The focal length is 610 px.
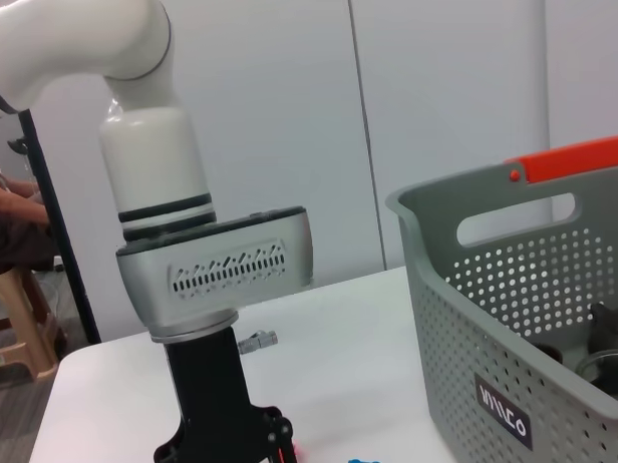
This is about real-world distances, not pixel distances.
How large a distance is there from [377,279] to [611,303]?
12.01 inches

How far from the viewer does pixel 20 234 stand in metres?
2.29

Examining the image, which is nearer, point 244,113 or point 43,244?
point 244,113

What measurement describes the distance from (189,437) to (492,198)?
11.66 inches

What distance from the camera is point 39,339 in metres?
2.31

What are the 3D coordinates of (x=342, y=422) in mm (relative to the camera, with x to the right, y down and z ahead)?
(29, 164, 522)

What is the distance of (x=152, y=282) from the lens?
0.35 meters

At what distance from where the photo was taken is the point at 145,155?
0.37m

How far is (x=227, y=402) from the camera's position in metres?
0.38

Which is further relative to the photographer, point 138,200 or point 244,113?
point 244,113

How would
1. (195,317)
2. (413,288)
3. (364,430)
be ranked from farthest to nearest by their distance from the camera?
(364,430) → (413,288) → (195,317)

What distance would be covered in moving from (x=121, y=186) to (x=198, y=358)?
113 mm

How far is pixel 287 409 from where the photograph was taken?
55.4 centimetres

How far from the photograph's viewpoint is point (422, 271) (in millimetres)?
395

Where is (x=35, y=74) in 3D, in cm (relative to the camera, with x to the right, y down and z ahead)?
(-15.9, -9.1, 35.9)

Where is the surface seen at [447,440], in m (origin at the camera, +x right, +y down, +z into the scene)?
(0.102, 0.153, 0.447)

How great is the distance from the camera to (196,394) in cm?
37.3

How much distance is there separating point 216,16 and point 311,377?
1.368 ft

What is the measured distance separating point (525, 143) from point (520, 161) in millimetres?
330

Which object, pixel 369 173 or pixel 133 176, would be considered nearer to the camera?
pixel 133 176

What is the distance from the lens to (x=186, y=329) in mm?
362

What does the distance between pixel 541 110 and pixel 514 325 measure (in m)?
0.37

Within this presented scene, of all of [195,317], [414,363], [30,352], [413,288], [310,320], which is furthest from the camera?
[30,352]
